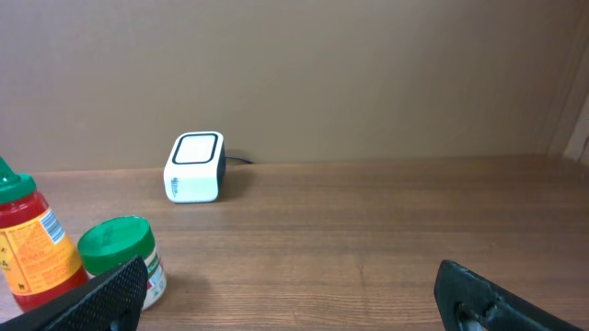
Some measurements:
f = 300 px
Tell me: does a rightward step of the gripper take it away from the round green-lidded jar at 120,239? Answer: yes
Can you say whether the sauce bottle at 43,271 must move left to come in line with the gripper, which is not moving? Answer: no
